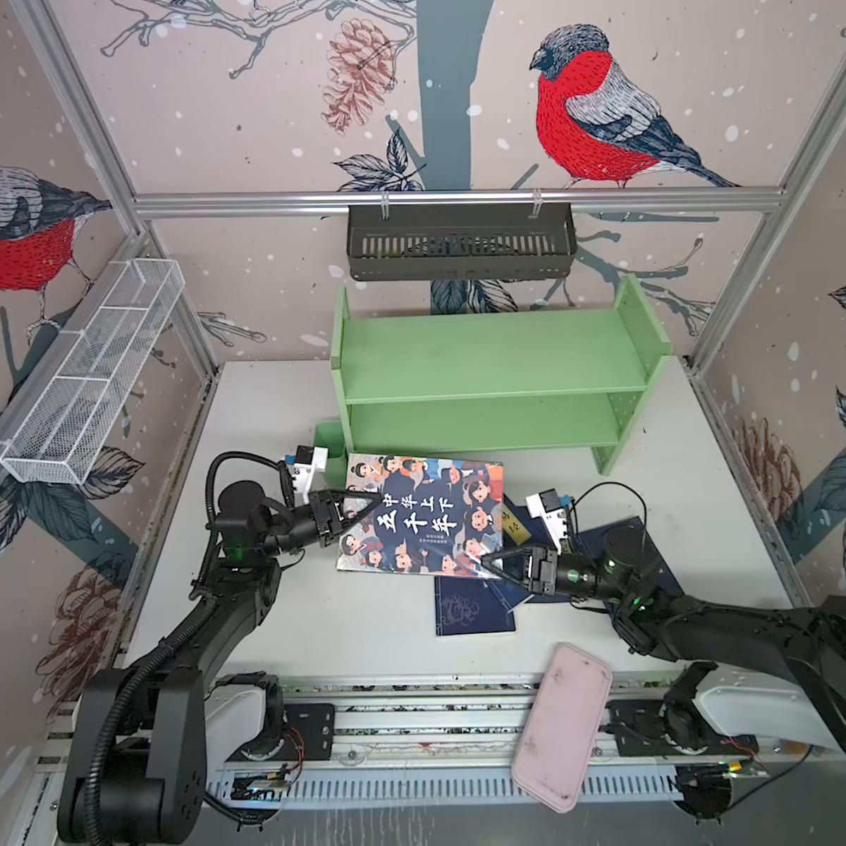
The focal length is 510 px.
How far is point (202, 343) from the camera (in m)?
1.21
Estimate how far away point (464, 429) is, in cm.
92.9
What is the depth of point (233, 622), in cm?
56.6
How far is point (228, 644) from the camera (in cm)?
55.0
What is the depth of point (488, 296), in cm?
114.6
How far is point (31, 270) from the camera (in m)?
0.74
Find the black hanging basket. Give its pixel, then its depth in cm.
(386, 242), 95.0 cm
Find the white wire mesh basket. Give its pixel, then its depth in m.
(64, 431), 0.715 m
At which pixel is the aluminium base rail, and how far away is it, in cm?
(400, 739), 74.6 cm
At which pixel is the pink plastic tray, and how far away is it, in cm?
(561, 736), 71.7 cm
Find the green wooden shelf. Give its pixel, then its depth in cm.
(501, 381), 81.7 cm
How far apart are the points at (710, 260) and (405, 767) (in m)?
1.07
